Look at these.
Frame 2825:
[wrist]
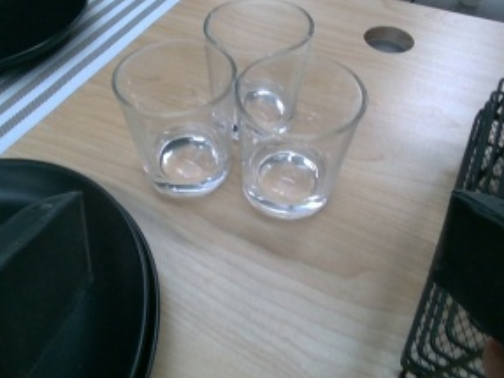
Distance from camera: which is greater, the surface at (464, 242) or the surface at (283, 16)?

The surface at (283, 16)

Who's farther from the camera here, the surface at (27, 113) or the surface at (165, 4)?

The surface at (165, 4)

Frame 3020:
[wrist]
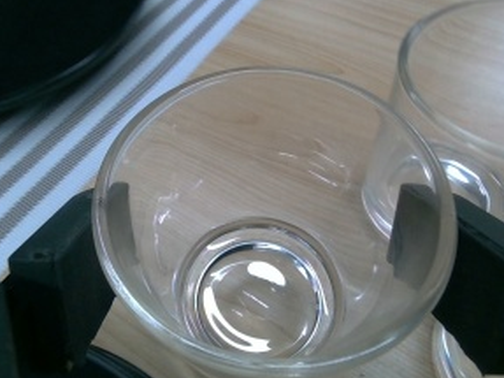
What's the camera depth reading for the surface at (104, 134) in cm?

Roughly 22.4 centimetres

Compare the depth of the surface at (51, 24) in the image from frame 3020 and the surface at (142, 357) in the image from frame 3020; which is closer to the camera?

The surface at (142, 357) in the image from frame 3020

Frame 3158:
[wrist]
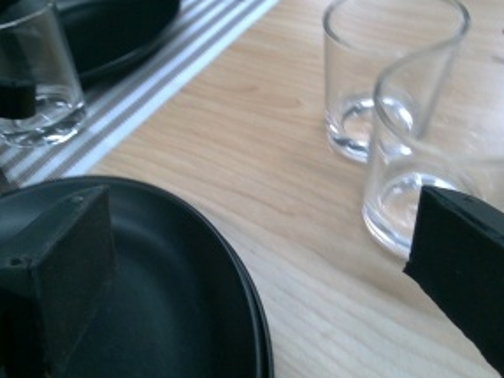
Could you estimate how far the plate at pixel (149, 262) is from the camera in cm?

Roughly 20.6 centimetres

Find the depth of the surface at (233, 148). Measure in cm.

Roughly 27.7 centimetres

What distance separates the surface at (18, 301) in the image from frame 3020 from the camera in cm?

Roughly 6.3 centimetres

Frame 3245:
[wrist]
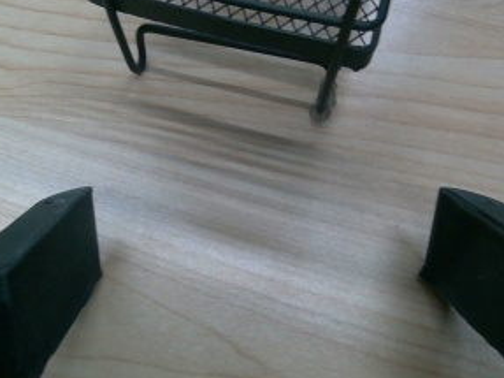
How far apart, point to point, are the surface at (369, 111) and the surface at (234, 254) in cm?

Roughly 6.5 centimetres

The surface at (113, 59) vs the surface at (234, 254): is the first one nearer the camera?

No

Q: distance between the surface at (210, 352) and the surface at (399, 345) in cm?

Roughly 4.6 centimetres

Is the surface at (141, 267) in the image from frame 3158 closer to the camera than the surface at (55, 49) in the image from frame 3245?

No

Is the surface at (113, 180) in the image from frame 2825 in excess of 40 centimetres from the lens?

No

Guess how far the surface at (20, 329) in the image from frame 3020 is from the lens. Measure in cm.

Roughly 6.3 centimetres

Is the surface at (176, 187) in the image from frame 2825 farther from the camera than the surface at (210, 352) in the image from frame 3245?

Yes

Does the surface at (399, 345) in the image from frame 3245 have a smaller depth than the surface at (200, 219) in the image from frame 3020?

Yes

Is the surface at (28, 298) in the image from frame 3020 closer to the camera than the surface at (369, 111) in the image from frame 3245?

Yes

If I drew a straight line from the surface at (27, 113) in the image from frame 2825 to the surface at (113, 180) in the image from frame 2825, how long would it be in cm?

Roughly 11.7 centimetres

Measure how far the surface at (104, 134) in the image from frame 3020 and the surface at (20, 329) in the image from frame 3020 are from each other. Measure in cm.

Roughly 17.8 centimetres

